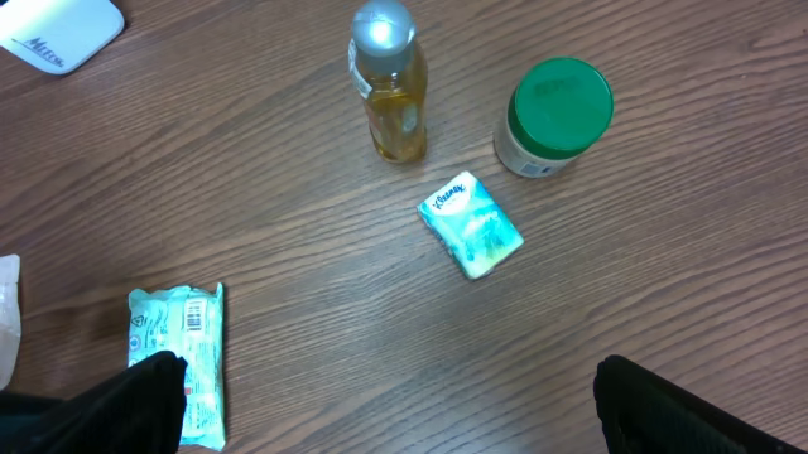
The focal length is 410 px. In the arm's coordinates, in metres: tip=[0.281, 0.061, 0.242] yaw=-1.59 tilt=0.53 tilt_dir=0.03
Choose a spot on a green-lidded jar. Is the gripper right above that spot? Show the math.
Green-lidded jar: pixel (557, 119)
Going straight down, the gripper lands at: (410, 298)
Offset right in the image ≈ 0.097 m
Offset up in the image ≈ 0.124 m
Image right, in the arm's axes = (cos(yaw), sin(yaw)) = (cos(-1.59), sin(-1.59)) = (-0.019, -1.000)
Image up, in the arm's axes = (-sin(yaw), cos(yaw)) = (1.000, -0.019)
Move = offset right · image right + offset up · image up = 0.097 · (-0.019, -1.000) + 0.124 · (1.000, -0.019) = (0.122, -0.099) m
Target = tip + move = (0.281, 0.061) + (0.122, -0.099) = (0.403, -0.038) m
Distance to move = √(0.122² + (-0.099)²) = 0.157 m
Lined up (within 0.02 m)? 0.157 ≥ 0.02, so no
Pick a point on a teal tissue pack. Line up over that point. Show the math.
Teal tissue pack: pixel (461, 213)
Going straight down, the gripper lands at: (410, 298)
Offset right in the image ≈ 0.040 m
Offset up in the image ≈ 0.069 m
Image right, in the arm's axes = (cos(yaw), sin(yaw)) = (cos(-1.59), sin(-1.59)) = (-0.019, -1.000)
Image up, in the arm's axes = (-sin(yaw), cos(yaw)) = (1.000, -0.019)
Move = offset right · image right + offset up · image up = 0.040 · (-0.019, -1.000) + 0.069 · (1.000, -0.019) = (0.068, -0.041) m
Target = tip + move = (0.281, 0.061) + (0.068, -0.041) = (0.349, 0.020) m
Distance to move = √(0.068² + (-0.041)²) = 0.079 m
Lined up to begin with (within 0.02 m)? 0.079 ≥ 0.02, so no
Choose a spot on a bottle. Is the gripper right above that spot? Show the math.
Bottle: pixel (385, 54)
Going straight down, the gripper lands at: (410, 298)
Offset right in the image ≈ -0.012 m
Offset up in the image ≈ 0.131 m
Image right, in the arm's axes = (cos(yaw), sin(yaw)) = (cos(-1.59), sin(-1.59)) = (-0.019, -1.000)
Image up, in the arm's axes = (-sin(yaw), cos(yaw)) = (1.000, -0.019)
Move = offset right · image right + offset up · image up = -0.012 · (-0.019, -1.000) + 0.131 · (1.000, -0.019) = (0.131, 0.010) m
Target = tip + move = (0.281, 0.061) + (0.131, 0.010) = (0.412, 0.071) m
Distance to move = √(0.131² + 0.010²) = 0.131 m
Lined up (within 0.02 m)? 0.131 ≥ 0.02, so no
